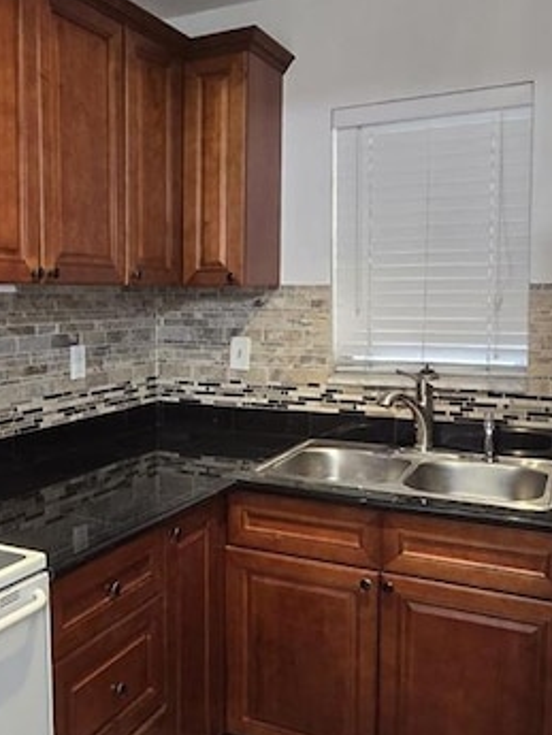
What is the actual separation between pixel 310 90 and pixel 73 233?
1144mm

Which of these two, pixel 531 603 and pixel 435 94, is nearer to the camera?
pixel 531 603

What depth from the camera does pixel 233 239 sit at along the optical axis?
2.61 metres

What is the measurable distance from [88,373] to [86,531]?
0.99 meters

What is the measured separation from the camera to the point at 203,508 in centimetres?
216

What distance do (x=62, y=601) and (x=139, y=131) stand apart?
1.47m

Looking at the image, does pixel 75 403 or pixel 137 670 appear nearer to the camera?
pixel 137 670

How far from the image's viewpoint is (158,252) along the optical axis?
2508 millimetres

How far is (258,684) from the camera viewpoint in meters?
2.32

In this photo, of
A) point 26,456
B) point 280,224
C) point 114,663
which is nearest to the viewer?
point 114,663

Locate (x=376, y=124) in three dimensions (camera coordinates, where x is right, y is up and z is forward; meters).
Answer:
(0.32, 0.83, 2.72)

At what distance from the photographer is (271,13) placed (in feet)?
9.24

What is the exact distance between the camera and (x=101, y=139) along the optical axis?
221cm

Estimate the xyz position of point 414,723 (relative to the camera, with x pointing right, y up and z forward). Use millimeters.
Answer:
(355, -958, 2160)

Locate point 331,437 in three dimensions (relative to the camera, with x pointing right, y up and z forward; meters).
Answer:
(0.17, -0.24, 2.75)

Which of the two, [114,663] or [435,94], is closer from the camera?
[114,663]

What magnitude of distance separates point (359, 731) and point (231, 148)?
72.1 inches

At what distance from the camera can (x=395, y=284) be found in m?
2.72

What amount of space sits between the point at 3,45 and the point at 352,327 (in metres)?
1.49

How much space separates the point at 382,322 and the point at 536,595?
1058mm

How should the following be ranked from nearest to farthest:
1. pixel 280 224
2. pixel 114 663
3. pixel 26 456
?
pixel 114 663
pixel 26 456
pixel 280 224

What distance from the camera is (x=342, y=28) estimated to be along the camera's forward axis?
2.72 meters

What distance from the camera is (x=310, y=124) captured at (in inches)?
110
